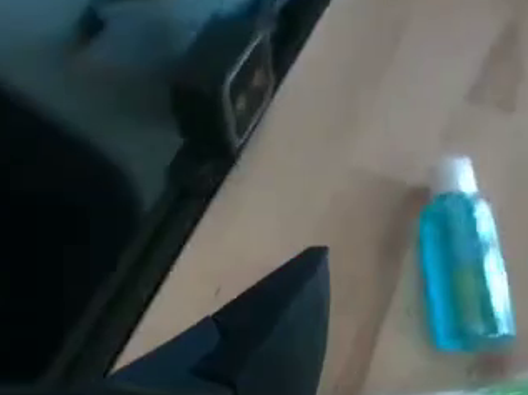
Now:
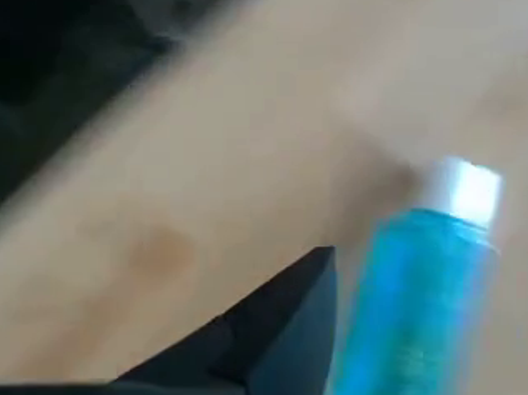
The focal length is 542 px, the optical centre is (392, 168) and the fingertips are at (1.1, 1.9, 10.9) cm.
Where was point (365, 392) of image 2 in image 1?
[451, 333]
